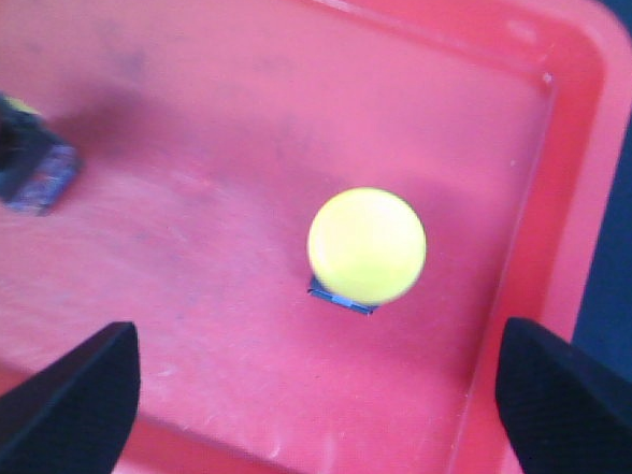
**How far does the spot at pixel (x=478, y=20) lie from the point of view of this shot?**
I'd estimate 251 mm.

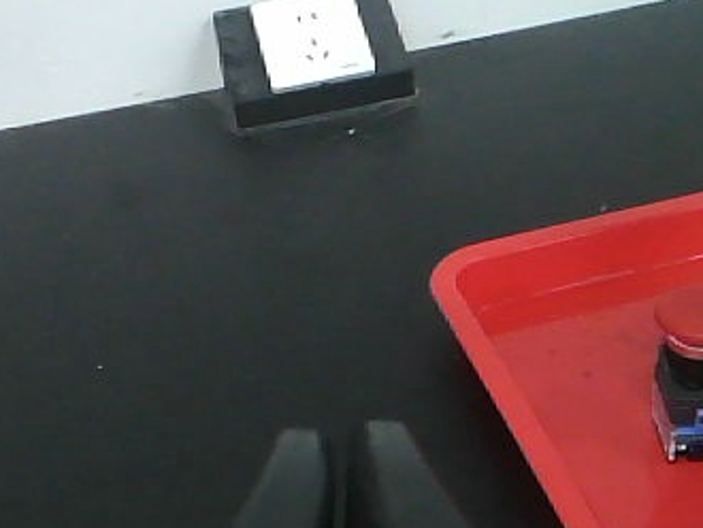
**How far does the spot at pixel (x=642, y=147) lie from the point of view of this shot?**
I'd estimate 736 mm.

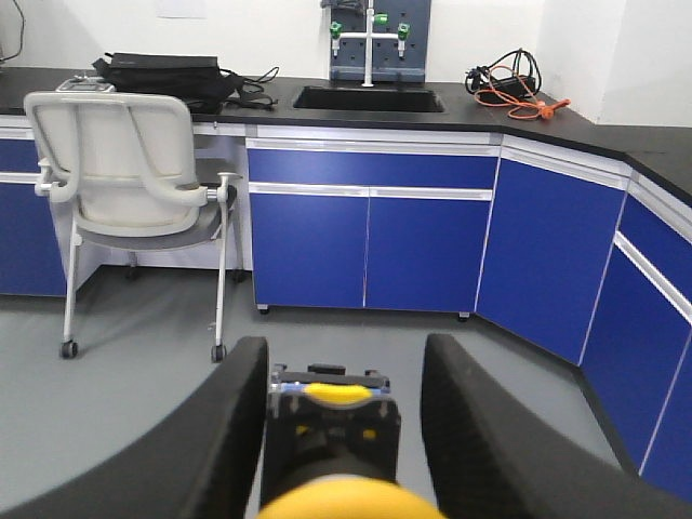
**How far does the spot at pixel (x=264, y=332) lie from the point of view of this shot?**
I'd estimate 1952 mm.

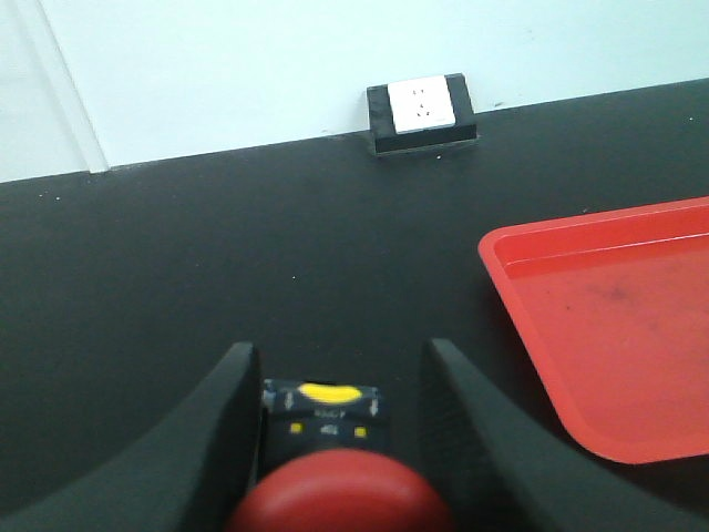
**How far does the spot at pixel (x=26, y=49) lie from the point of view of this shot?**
I'd estimate 775 mm.

